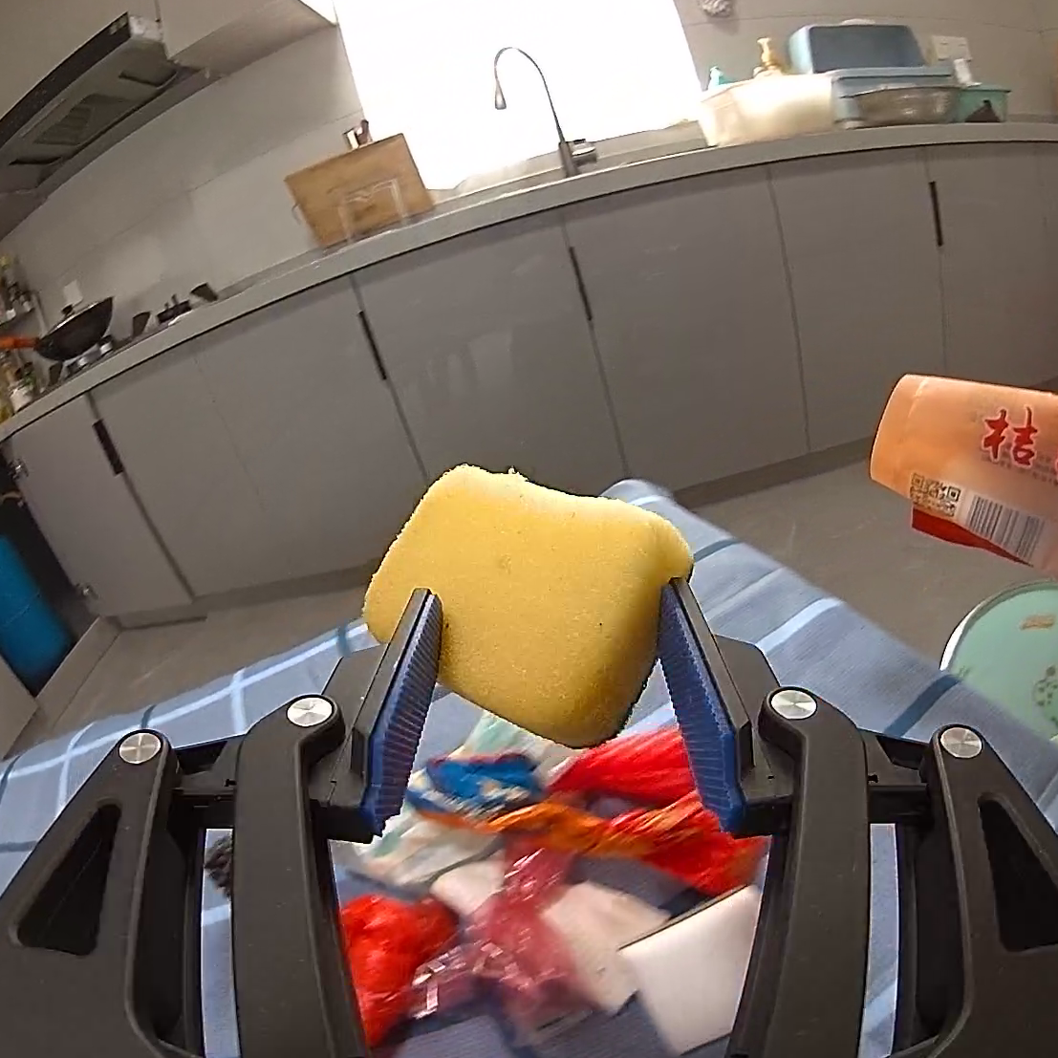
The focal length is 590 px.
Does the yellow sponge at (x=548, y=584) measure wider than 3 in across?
No

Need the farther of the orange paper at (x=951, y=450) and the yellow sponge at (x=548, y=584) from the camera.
The orange paper

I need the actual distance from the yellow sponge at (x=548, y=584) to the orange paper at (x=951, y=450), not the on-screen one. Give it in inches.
5.8 in

